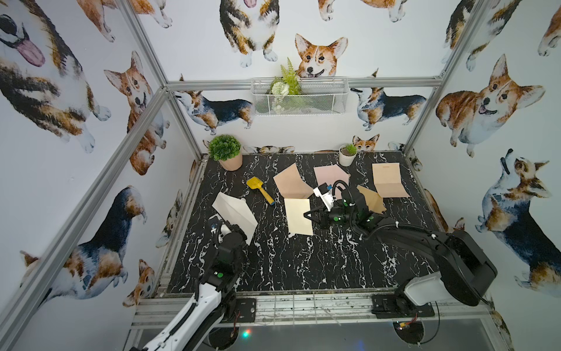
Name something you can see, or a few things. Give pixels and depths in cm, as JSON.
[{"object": "green plant in terracotta pot", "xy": [225, 149], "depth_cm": 103.6}, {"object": "yellow toy shovel", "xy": [254, 182], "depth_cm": 108.9}, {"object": "small plant in white pot", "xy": [347, 152], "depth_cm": 113.1}]
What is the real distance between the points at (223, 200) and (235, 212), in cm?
7.1
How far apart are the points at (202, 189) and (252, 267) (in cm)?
47.9
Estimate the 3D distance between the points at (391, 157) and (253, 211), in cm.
81.6
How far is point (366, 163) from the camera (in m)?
1.20
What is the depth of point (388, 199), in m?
1.05
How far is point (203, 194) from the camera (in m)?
1.07
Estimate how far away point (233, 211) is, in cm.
90.9
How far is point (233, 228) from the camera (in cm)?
74.7
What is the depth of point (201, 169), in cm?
120.5
